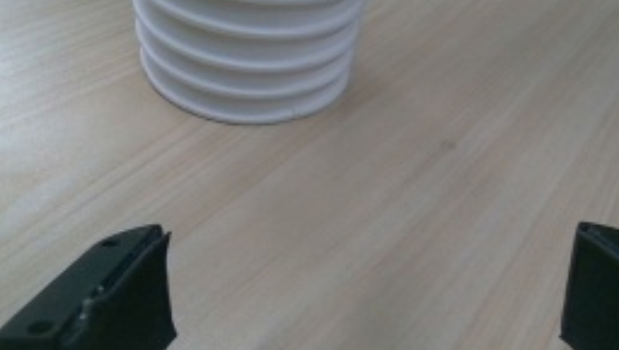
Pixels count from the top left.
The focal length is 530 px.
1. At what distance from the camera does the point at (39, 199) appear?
Roughly 0.162m from the viewpoint.
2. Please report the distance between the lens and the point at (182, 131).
Estimated at 0.193m.
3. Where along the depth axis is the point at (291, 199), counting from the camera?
Maybe 0.177m.
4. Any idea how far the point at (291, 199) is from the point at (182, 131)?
Close to 0.049m.
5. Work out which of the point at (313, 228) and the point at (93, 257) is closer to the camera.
The closer one is the point at (93, 257).
